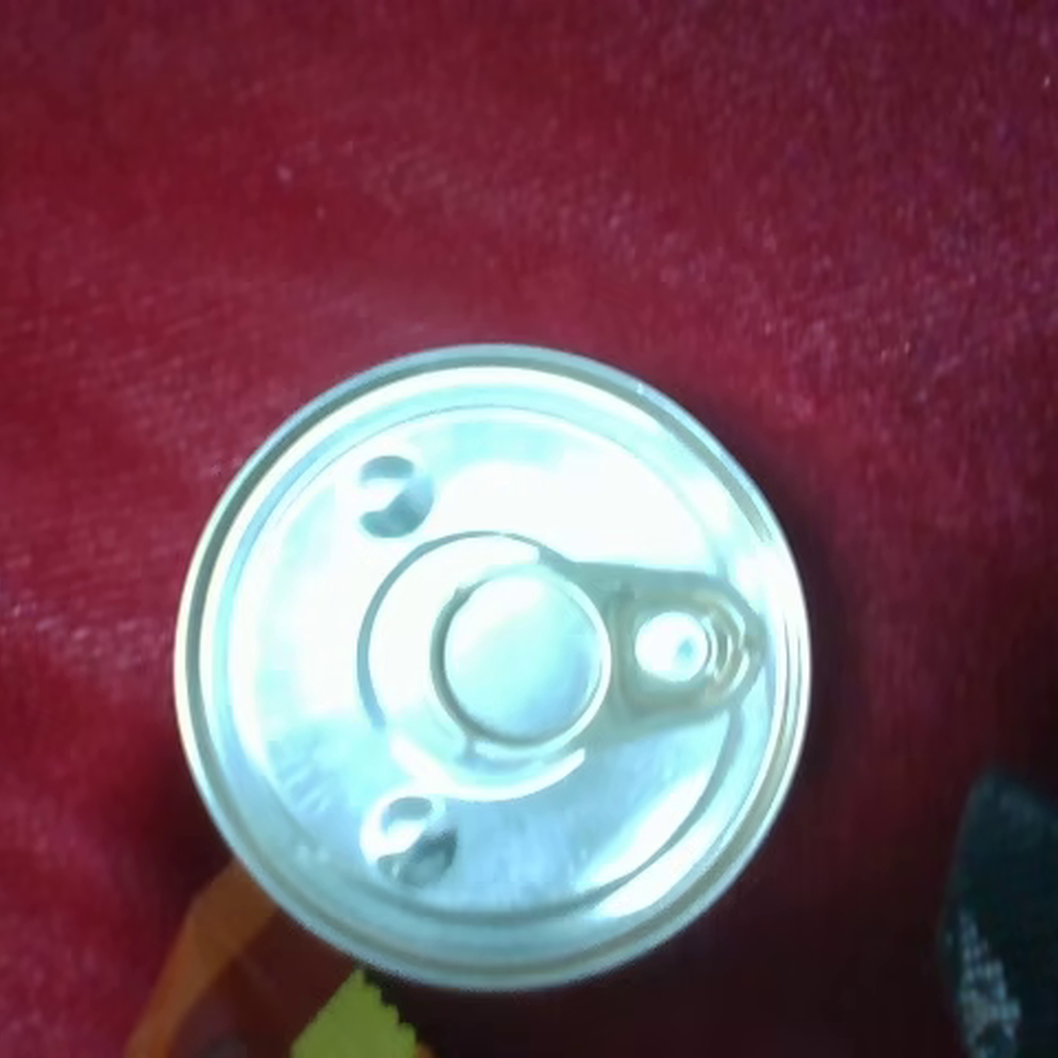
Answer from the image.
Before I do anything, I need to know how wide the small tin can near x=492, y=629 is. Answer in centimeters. Around 6.7 centimeters.
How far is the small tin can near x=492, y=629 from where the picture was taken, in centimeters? Around 14.3 centimeters.
